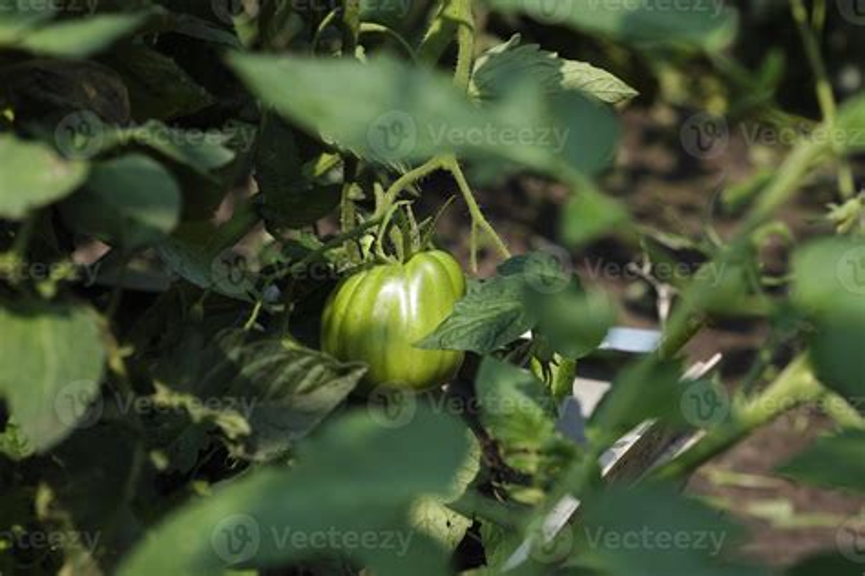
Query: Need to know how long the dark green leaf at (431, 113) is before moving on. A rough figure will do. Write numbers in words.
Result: five inches
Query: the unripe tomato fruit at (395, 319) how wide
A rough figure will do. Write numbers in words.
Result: three inches
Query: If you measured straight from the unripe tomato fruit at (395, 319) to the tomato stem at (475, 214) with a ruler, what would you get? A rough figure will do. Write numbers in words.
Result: three inches
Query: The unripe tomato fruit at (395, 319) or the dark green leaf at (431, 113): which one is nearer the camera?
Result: the dark green leaf
